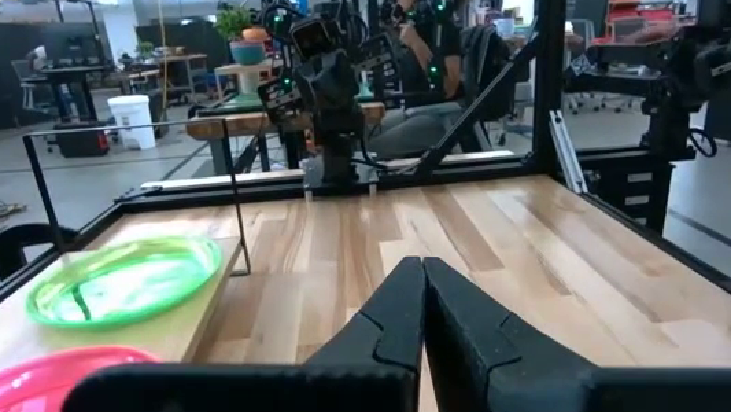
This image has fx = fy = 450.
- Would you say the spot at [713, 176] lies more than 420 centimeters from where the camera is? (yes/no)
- No.
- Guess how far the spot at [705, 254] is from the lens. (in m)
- 2.064 meters.
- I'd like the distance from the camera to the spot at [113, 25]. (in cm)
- 494.3 centimeters.
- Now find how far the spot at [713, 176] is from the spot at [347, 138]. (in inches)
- 133.5 inches.
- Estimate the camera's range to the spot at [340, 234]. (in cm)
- 61.8 centimeters.
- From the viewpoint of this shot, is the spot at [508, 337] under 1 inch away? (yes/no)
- No.
